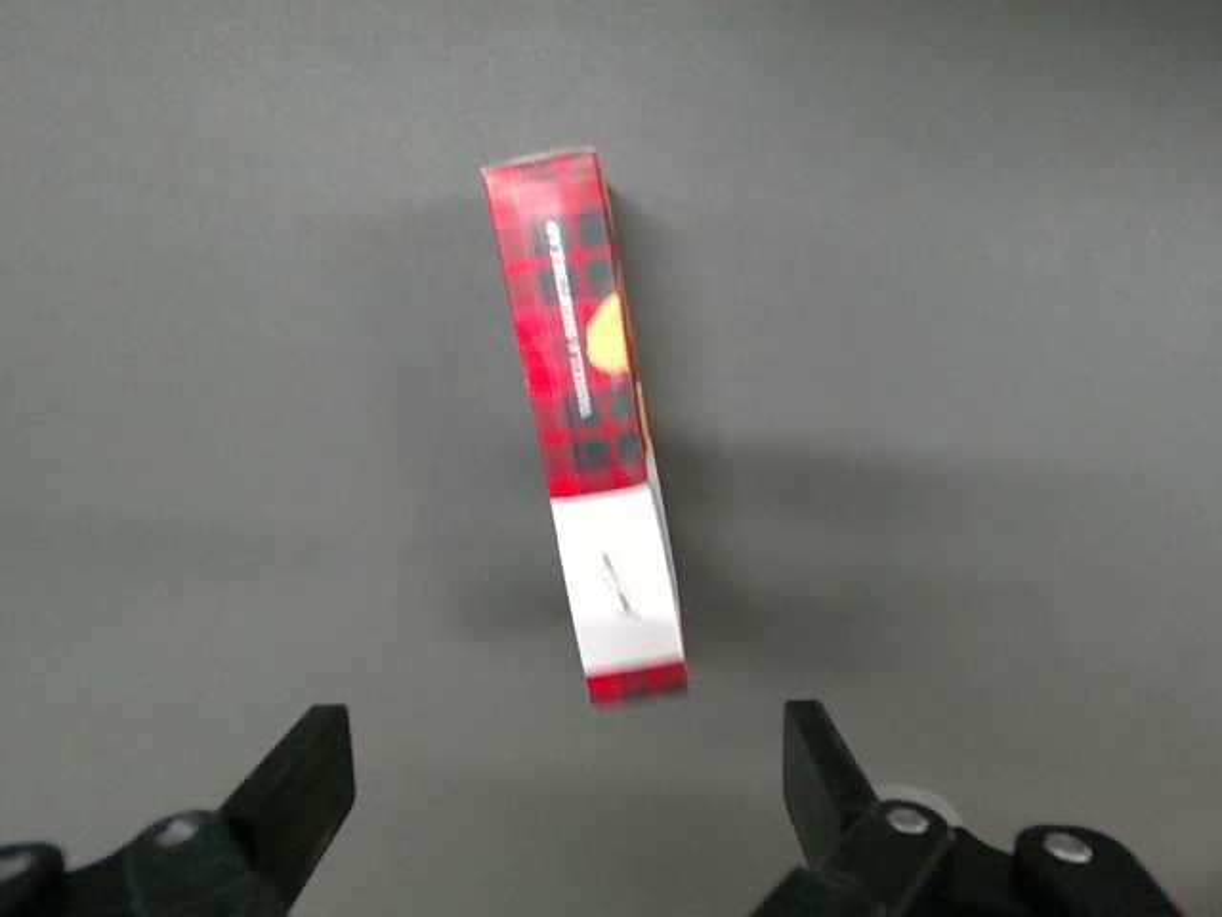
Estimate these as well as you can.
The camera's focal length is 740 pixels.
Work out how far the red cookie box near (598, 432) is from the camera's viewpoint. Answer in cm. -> I'd estimate 28.1 centimetres.
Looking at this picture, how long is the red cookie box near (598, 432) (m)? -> About 0.213 metres, I think.
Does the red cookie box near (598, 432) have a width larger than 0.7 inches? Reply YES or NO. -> YES
